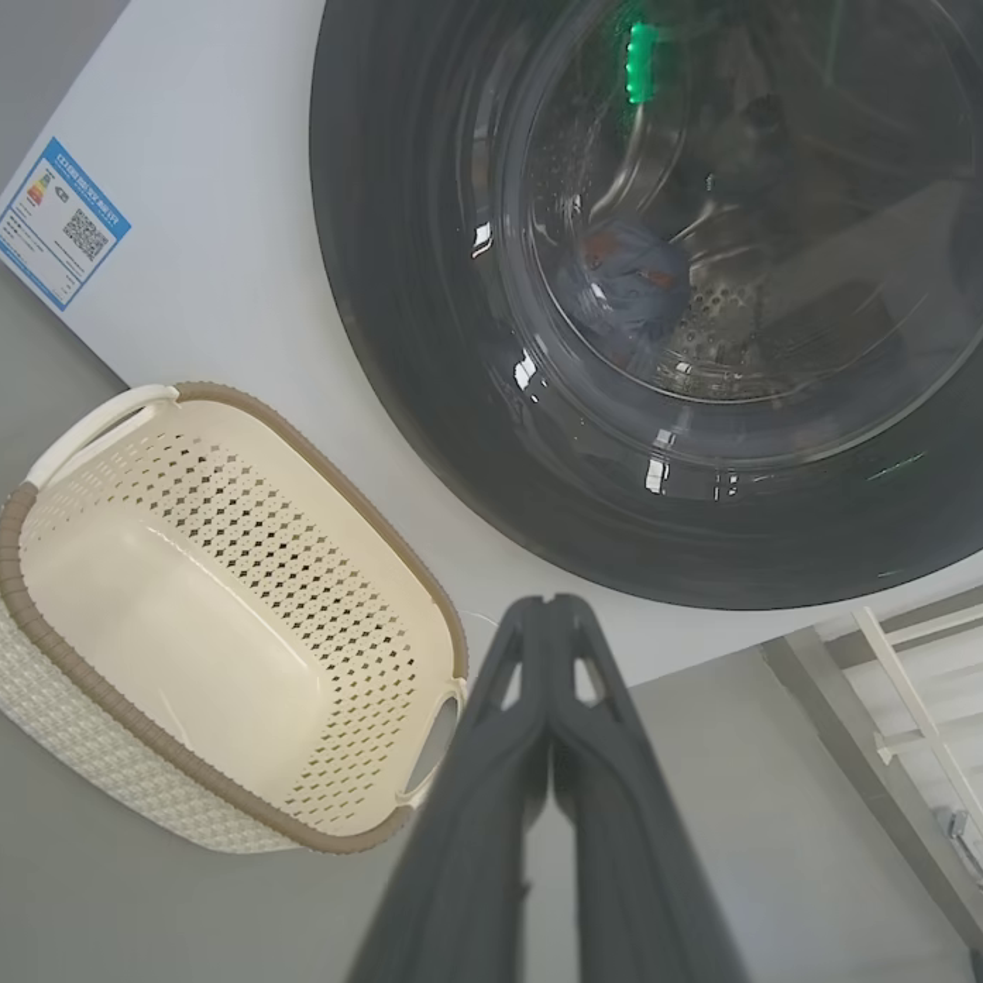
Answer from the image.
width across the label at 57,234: 7.2 cm
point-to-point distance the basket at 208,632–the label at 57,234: 29.9 cm
